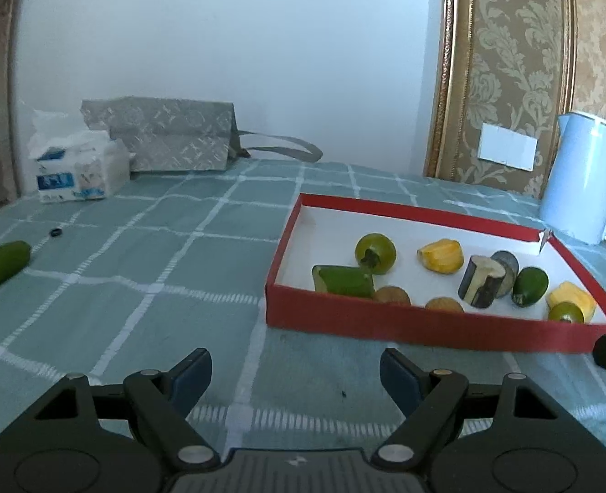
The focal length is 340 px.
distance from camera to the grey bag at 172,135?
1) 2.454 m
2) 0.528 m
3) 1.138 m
2)
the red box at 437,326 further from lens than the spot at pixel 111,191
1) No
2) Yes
1)
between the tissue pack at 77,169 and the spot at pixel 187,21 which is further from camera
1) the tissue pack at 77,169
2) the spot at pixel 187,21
2)
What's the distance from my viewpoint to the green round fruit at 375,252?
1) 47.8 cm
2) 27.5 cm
2)
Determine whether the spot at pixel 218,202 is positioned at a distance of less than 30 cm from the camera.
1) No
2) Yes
1)
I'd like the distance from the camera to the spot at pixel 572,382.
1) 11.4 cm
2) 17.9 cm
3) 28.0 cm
2)
